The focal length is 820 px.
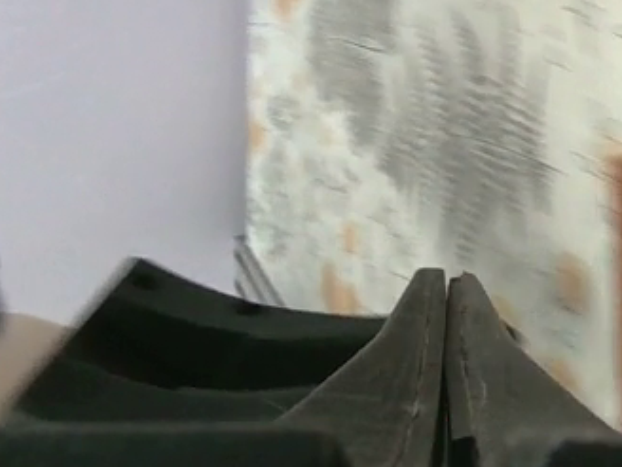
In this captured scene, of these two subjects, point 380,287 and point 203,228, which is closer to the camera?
point 380,287

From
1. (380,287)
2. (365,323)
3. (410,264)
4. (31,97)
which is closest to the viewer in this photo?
(365,323)

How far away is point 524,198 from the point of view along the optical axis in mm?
262

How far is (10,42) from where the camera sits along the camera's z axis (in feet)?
2.28

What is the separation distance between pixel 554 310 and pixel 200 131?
1.782ft

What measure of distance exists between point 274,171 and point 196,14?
178 mm

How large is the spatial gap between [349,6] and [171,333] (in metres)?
0.24

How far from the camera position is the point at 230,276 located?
0.80m

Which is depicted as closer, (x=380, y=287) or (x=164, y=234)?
(x=380, y=287)

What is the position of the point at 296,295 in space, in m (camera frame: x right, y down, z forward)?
(-0.008, 0.042, 0.580)

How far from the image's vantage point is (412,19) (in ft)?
1.13

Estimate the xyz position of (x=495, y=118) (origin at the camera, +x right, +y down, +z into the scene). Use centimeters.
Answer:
(6.4, -4.0, 27.8)

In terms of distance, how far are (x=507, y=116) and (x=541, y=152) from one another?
0.080 feet

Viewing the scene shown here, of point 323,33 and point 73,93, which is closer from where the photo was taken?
point 323,33

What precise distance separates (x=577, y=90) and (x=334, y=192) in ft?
0.84

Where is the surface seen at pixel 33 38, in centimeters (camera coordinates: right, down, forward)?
(-21.9, -15.7, 69.6)

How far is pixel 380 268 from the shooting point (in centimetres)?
40.4

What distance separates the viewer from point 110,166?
74.4 cm

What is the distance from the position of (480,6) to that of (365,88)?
0.442 feet

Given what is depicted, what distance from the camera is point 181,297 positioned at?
0.25m

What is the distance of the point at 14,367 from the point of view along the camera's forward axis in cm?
24.3

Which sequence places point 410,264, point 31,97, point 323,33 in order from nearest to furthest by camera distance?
1. point 410,264
2. point 323,33
3. point 31,97

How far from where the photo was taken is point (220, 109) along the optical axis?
74.9 cm
